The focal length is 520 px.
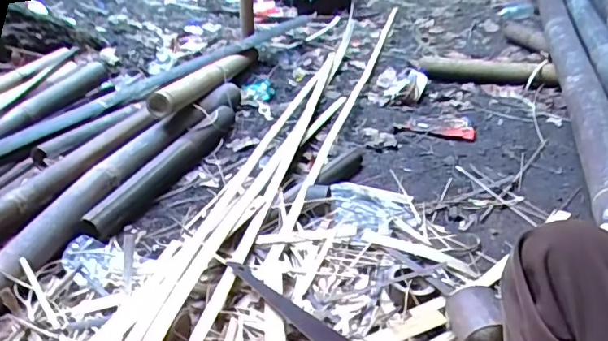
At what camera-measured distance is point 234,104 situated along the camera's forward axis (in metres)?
1.616

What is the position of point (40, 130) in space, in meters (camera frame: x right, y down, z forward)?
(-0.670, -0.102, 1.323)

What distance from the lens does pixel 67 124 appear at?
4.488 feet

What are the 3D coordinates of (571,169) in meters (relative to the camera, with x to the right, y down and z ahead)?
(0.624, -0.003, 1.212)

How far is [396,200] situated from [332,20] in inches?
56.14

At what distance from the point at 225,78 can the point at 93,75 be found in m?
0.389

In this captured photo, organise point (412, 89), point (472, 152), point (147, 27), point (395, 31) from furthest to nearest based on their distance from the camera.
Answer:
point (395, 31)
point (147, 27)
point (412, 89)
point (472, 152)

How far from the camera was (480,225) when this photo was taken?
1051mm

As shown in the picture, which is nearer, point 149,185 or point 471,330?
point 471,330

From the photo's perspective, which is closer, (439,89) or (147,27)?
(439,89)

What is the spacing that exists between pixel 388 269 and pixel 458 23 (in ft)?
5.623

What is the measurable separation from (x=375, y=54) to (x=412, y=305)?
4.429ft

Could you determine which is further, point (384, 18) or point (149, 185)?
point (384, 18)

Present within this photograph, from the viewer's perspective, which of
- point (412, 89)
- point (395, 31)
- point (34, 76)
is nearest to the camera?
point (34, 76)

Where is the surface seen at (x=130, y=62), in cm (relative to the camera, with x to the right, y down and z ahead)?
(-60.7, -37.7, 182.1)

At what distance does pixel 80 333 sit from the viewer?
2.741ft

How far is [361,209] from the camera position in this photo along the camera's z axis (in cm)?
110.6

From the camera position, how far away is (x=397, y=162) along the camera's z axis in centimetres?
128.8

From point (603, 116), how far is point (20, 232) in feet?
3.944

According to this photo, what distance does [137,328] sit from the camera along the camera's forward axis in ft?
2.557

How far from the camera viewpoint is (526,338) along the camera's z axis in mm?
459

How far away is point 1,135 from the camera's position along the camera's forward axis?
1289 mm

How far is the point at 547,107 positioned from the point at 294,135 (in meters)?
0.720
